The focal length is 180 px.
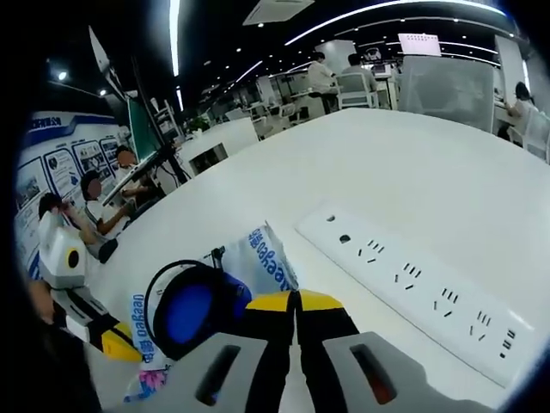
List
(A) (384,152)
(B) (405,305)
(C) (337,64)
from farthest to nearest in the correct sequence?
(C) (337,64), (A) (384,152), (B) (405,305)

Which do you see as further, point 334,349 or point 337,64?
point 337,64

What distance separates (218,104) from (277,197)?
560.9cm

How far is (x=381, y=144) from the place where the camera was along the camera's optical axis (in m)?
0.385

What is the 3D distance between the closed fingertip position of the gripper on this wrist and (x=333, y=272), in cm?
6.2

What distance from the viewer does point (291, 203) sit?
0.296m

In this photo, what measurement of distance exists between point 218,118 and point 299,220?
5561mm

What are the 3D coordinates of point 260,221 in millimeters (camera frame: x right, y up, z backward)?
(-45, -18, -283)

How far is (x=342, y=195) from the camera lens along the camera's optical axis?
27.4cm

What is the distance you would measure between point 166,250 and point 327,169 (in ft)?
1.204

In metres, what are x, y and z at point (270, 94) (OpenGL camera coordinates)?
(-0.589, 3.519, -4.692)

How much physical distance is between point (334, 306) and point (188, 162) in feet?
6.539

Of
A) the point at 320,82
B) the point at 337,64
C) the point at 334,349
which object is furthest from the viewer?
the point at 337,64

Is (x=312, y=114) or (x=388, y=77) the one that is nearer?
(x=388, y=77)

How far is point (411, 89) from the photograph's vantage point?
1.769 ft

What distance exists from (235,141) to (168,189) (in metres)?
0.894

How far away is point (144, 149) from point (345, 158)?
72.4 cm

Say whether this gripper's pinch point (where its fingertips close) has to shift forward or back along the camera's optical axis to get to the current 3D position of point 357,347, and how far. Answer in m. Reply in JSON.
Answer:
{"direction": "back", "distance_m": 0.074}

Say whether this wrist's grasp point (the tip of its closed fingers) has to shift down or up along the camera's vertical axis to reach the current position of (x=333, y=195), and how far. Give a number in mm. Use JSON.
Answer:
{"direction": "up", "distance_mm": 78}

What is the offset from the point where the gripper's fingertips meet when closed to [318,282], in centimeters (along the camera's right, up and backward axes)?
(1.8, -1.9, -4.7)

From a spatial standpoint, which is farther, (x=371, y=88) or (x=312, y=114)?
(x=312, y=114)

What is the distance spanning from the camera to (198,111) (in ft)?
14.098

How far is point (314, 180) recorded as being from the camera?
0.334 meters

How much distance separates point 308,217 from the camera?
258 millimetres

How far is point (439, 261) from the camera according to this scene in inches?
5.43

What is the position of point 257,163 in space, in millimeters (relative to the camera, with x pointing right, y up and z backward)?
(-91, 131, -496)

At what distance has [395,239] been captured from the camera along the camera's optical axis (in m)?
0.182
